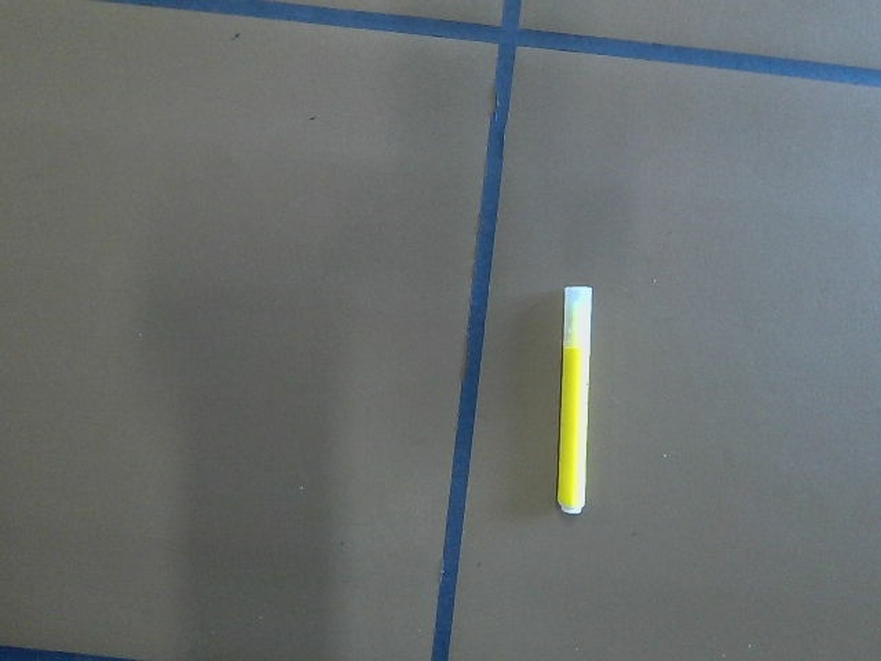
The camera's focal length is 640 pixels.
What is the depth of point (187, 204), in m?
0.374
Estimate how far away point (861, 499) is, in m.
0.383
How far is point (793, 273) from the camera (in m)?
0.380
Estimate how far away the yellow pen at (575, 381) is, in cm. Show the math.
Actual span ≈ 13.2 cm
Endpoints: (571, 513), (578, 287)
Span in the image = sqrt((578 - 571)^2 + (513 - 287)^2) = 226 px
Depth = focal length * actual span / span in the image = 640 * 13.2 / 226 = 37.4 cm
